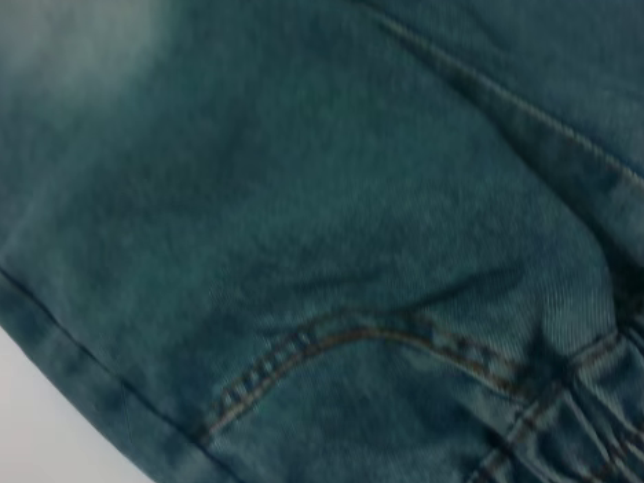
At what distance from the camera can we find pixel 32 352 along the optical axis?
310 mm

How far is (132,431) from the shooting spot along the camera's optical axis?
0.288 metres

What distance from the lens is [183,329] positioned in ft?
0.950

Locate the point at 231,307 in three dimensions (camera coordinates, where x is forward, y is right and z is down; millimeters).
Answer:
(288, -31, 23)

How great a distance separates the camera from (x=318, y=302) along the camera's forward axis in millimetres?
283

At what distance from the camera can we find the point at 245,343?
11.28 inches

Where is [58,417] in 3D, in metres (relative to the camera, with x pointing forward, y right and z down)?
(0.301, -0.095, 0.064)

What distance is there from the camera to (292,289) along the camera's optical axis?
285 millimetres

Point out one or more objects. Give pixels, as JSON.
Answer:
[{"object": "elastic waist", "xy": [628, 479]}]

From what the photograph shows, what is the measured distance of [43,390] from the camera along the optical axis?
0.306 meters

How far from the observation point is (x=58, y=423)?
0.301 meters
